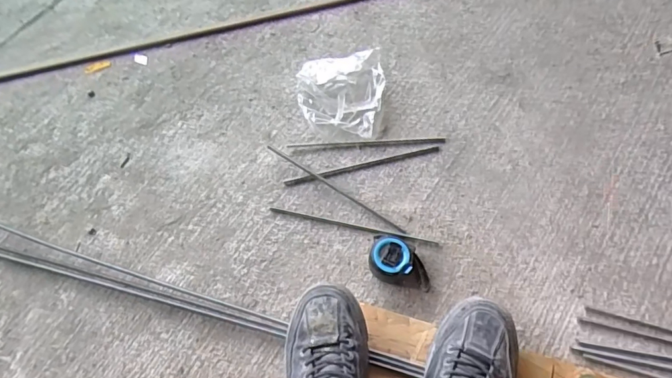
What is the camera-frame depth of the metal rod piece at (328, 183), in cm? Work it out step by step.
Edge pixels: (268, 146), (407, 233)
Real span across the view ≈ 25.7 cm
Apparent span = √((407 − 268)² + (233 − 146)²) = 164 px
Focal length ≈ 450 px
Depth = focal length × real span / apparent span = 450 × 25.7 / 164 = 70.5 cm
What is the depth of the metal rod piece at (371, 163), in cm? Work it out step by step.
Edge pixels: (283, 183), (439, 148)
Real span across the view ≈ 26.2 cm
Apparent span = √((439 − 283)² + (183 − 148)²) = 160 px
Depth = focal length × real span / apparent span = 450 × 26.2 / 160 = 73.7 cm
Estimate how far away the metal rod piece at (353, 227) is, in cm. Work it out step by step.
Edge pixels: (268, 209), (438, 244)
Real span across the view ≈ 26.0 cm
Apparent span = √((438 − 268)² + (244 − 209)²) = 174 px
Depth = focal length × real span / apparent span = 450 × 26.0 / 174 = 67.2 cm
